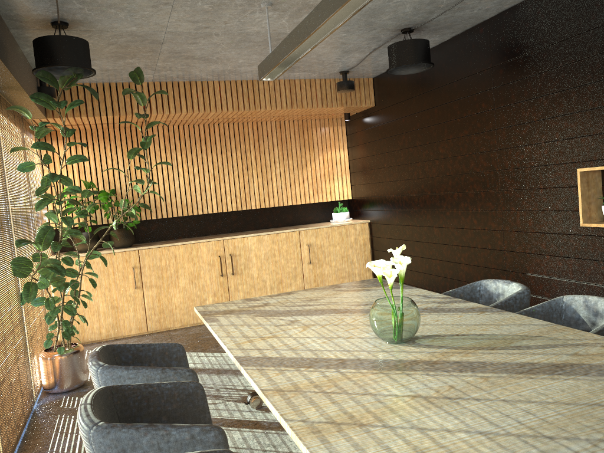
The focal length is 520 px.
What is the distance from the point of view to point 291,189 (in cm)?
889

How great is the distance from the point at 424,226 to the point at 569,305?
11.5ft

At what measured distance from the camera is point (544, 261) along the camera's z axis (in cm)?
520

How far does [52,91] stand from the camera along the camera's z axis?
6.15 meters

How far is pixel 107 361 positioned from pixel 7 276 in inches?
67.4

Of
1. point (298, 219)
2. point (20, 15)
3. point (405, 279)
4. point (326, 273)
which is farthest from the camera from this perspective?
point (298, 219)

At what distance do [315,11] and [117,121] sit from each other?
4.77 metres

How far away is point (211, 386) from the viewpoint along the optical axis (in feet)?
17.1

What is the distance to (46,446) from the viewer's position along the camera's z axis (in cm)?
421

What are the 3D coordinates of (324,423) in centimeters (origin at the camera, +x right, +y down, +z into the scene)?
(9, 77, 205)

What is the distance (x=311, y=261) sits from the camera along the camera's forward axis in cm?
839

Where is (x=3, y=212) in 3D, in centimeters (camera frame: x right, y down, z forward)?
(-284, -13, 496)

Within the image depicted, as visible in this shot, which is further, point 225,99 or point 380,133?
point 380,133

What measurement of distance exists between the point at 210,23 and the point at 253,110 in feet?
8.44

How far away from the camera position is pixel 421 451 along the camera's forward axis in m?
1.77

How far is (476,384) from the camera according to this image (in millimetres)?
2299

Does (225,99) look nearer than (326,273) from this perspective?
Yes

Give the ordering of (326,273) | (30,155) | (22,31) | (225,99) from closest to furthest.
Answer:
1. (22,31)
2. (30,155)
3. (225,99)
4. (326,273)

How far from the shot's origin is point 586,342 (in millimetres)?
2701

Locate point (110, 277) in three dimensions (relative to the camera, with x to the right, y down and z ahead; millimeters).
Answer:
(-2705, 721, 7394)

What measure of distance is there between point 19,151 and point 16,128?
259mm

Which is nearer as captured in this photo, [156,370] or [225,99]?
[156,370]

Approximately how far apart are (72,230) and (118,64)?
2095mm
